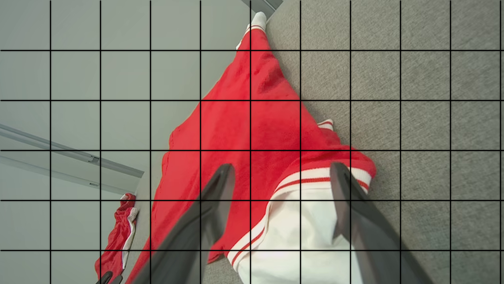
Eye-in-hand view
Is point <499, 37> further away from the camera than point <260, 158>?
No.
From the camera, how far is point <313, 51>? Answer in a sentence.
The estimated depth of point <313, 51> from the camera is 24.5 cm.
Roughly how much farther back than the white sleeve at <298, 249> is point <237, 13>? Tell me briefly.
Depth-wise, point <237, 13> exceeds the white sleeve at <298, 249> by 50.7 cm.
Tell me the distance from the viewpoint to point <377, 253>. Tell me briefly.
Point <377, 253> sits 6.6 cm from the camera.
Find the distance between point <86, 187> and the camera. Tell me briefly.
The distance between the lens and point <86, 187> is 93.8 cm.
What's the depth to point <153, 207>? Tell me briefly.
The scene depth at point <153, 207> is 42.6 cm.
